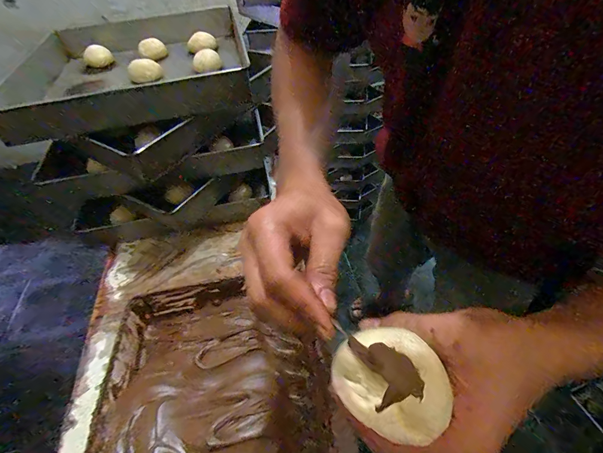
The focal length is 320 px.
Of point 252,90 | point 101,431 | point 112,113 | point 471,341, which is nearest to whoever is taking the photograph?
point 471,341

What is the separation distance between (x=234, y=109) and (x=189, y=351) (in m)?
0.44

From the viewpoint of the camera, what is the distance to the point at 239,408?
428mm

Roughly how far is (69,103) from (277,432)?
1.900 feet

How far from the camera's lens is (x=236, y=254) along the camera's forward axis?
665 mm

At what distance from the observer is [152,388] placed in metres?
0.45

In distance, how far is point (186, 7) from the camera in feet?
2.25

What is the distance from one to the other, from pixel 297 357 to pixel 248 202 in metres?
0.36

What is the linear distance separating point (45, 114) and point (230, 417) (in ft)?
1.69

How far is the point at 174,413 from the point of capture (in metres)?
0.43

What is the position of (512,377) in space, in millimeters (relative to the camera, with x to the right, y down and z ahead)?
(126, 90, 193)

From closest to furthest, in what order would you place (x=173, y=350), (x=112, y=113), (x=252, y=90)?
(x=173, y=350) → (x=112, y=113) → (x=252, y=90)

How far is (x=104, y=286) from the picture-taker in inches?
24.57

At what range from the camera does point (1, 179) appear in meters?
0.49

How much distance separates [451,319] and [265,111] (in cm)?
58.2

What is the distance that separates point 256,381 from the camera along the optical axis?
0.45 m

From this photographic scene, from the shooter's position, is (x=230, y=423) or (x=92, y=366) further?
(x=92, y=366)

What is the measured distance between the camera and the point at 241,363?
0.48m

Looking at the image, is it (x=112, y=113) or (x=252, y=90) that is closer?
(x=112, y=113)

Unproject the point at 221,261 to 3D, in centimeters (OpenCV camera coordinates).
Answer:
(-16.3, 7.2, 65.7)

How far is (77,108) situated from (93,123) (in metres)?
0.04

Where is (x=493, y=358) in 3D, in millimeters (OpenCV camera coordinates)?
(116, 80, 196)

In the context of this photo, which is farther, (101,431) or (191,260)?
(191,260)
